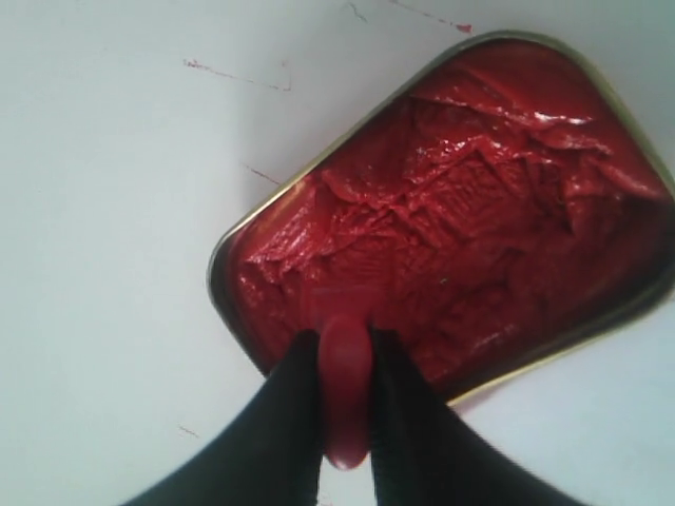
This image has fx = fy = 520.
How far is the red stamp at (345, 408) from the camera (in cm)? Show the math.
Physical span ≈ 3.1 cm
Opposite edges: (345, 313), (345, 469)
Apparent span = 469 - 313 = 156 px
Depth = focal length * physical span / apparent span = 520 * 3.1 / 156 = 10.3 cm
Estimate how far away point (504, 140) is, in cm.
14.1
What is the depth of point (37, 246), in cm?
24.3
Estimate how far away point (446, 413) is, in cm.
8.2
